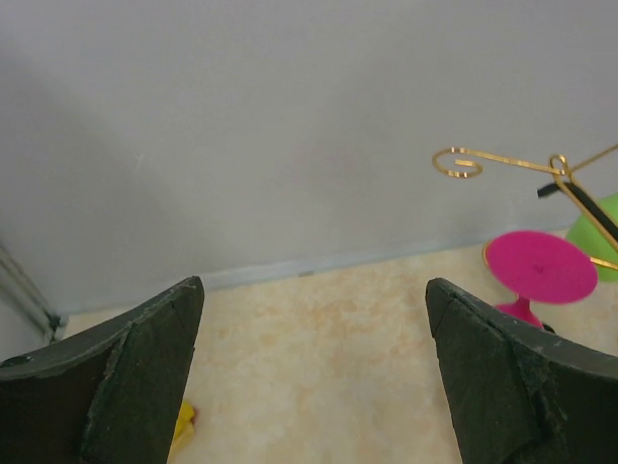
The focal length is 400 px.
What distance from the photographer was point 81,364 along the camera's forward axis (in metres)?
0.074

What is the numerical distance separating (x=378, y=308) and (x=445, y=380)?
19.97 inches

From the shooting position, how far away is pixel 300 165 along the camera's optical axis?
1.922 feet

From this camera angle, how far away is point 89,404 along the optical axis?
7.6 cm

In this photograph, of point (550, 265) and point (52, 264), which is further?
point (52, 264)

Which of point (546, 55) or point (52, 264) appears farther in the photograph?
point (52, 264)

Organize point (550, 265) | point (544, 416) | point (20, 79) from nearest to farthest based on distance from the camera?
1. point (544, 416)
2. point (550, 265)
3. point (20, 79)

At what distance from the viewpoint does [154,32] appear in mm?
439

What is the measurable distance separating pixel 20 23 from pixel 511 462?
54.7 cm

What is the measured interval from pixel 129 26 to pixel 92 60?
6.0cm

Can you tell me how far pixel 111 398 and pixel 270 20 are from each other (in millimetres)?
460

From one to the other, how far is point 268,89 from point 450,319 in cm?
44.6

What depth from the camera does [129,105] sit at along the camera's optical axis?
489 millimetres

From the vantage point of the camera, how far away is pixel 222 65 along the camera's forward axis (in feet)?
1.559

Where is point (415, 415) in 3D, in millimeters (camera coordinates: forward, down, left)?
(499, 235, -136)

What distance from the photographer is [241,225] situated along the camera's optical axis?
0.642 meters

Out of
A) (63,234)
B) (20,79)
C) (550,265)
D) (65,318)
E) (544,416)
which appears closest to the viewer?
(544,416)

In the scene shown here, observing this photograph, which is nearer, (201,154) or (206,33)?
(206,33)

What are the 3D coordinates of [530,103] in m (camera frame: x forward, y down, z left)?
(0.576, -0.189, -0.327)

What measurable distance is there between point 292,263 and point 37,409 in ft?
2.112

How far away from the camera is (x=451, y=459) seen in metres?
0.458

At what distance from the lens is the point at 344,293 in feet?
2.144

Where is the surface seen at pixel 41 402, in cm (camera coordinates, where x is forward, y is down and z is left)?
(6.3, 2.8, 4.3)
